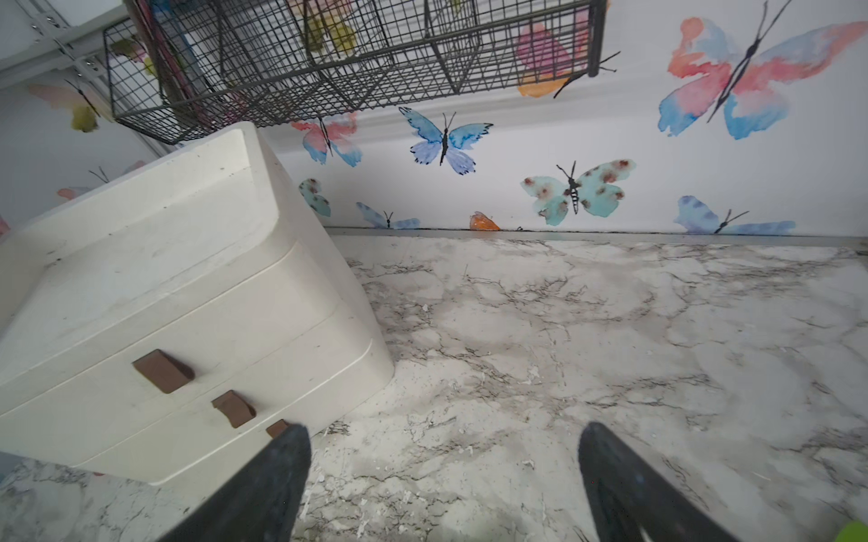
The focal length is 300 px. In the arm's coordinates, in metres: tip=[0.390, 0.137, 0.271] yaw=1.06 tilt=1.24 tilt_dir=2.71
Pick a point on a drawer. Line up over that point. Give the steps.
Drawer: pixel (106, 403)
Going straight down, the gripper lands at: (503, 536)
Gap right in the image ≈ -0.282 m
Gap up in the image ≈ 0.063 m
Image right, in the arm's axes = (cos(yaw), sin(yaw)) = (cos(1.06), sin(1.06)) = (0.489, 0.872)
Image up, in the arm's axes = (-sin(yaw), cos(yaw)) = (-0.872, 0.489)
Move = gap right · image right + gap up · image up = -0.282 · (0.489, 0.872) + 0.063 · (-0.872, 0.489) = (-0.193, -0.215) m
Target = tip + move = (0.390, 0.137) + (-0.193, -0.215) = (0.197, -0.078) m
Length of the move = √((-0.193)² + (-0.215)²) = 0.289 m
Lined up already (within 0.02 m)? 0.289 ≥ 0.02, so no
